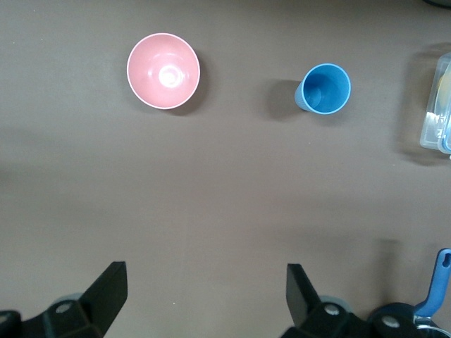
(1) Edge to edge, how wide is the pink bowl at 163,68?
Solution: Best guess: 0.135 m.
